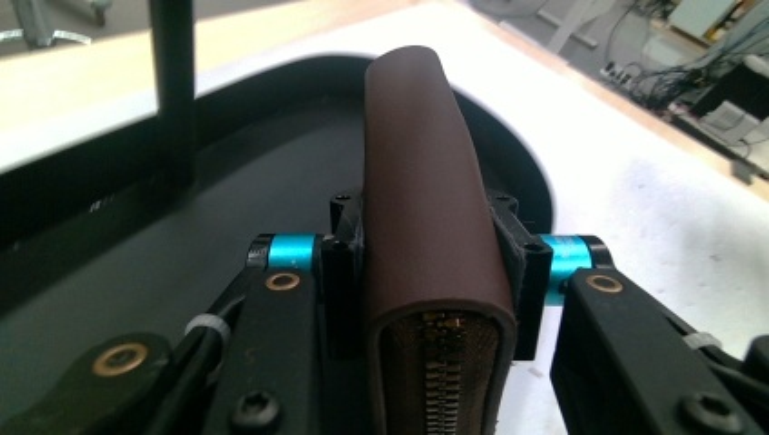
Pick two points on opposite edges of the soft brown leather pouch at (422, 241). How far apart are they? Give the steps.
Physical span ≈ 2.9 cm
Endpoints: (364, 245), (495, 238)
Span in the image = √((495 − 364)² + (245 − 238)²) = 131 px
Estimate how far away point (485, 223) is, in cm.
8.9
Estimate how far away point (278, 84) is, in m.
0.198
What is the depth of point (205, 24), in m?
0.275
